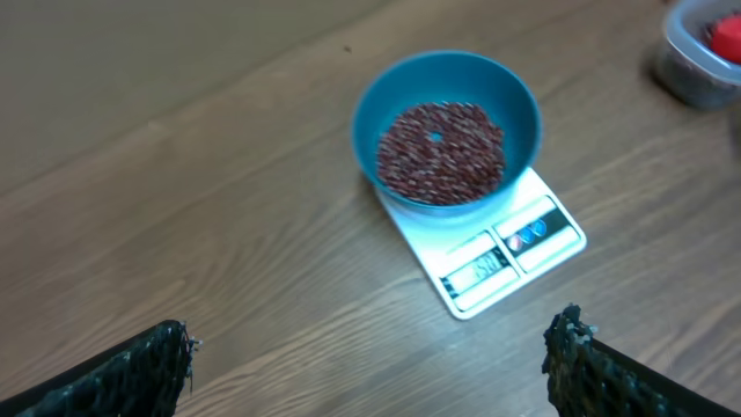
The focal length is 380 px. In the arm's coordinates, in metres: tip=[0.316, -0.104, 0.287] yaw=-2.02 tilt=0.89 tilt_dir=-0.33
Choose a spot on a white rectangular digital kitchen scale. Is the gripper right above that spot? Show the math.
White rectangular digital kitchen scale: at (488, 248)
Going straight down, the gripper lands at: (413, 370)
Error right in the picture ≈ 0.078 m
Error up in the picture ≈ 0.112 m
Picture right, in the arm's axes = (cos(yaw), sin(yaw)) = (cos(-2.02), sin(-2.02)) = (-0.434, -0.901)
Picture up, in the arm's axes = (-sin(yaw), cos(yaw)) = (0.901, -0.434)
Move = error right × picture right + error up × picture up = 0.078 × (-0.434, -0.901) + 0.112 × (0.901, -0.434) = (0.067, -0.119) m
Goal = tip + move = (0.316, -0.104) + (0.067, -0.119) = (0.383, -0.223) m
Length of the move = √(0.067² + (-0.119)²) = 0.137 m
Lined up (within 0.02 m)? 0.137 ≥ 0.02, so no
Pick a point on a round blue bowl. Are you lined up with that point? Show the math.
Round blue bowl: at (438, 75)
Going straight down, the gripper lands at: (413, 370)
Error right in the picture ≈ 0.039 m
Error up in the picture ≈ 0.280 m
Picture right, in the arm's axes = (cos(yaw), sin(yaw)) = (cos(-2.02), sin(-2.02)) = (-0.434, -0.901)
Picture up, in the arm's axes = (-sin(yaw), cos(yaw)) = (0.901, -0.434)
Move = error right × picture right + error up × picture up = 0.039 × (-0.434, -0.901) + 0.280 × (0.901, -0.434) = (0.235, -0.157) m
Goal = tip + move = (0.316, -0.104) + (0.235, -0.157) = (0.551, -0.261) m
Length of the move = √(0.235² + (-0.157)²) = 0.283 m
Lined up (within 0.02 m)? 0.283 ≥ 0.02, so no
